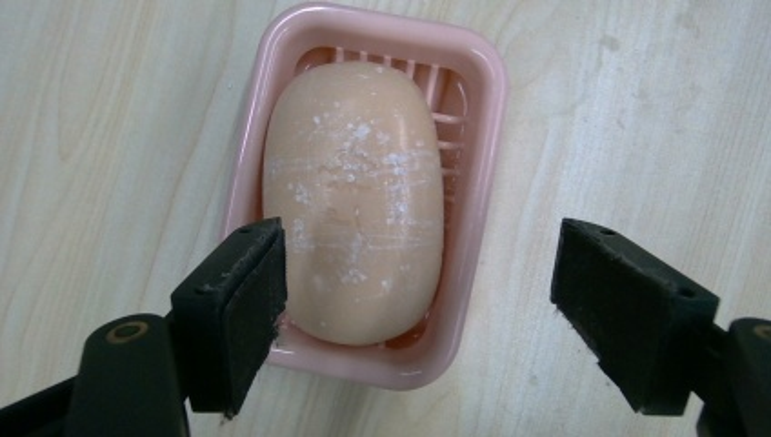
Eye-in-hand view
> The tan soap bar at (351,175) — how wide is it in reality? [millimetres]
Around 55 mm across.
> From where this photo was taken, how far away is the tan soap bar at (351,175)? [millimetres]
Somewhere near 116 mm.
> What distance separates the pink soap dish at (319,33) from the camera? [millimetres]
The pink soap dish at (319,33) sits about 142 mm away.
